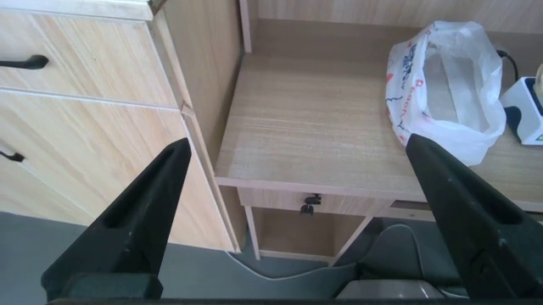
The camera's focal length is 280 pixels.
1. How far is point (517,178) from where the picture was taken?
about 473mm
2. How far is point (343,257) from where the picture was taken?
about 1097mm
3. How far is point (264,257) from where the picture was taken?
about 1098mm
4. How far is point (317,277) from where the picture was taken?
about 1059mm
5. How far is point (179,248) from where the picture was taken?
about 1122mm
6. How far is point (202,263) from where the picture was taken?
about 1090mm
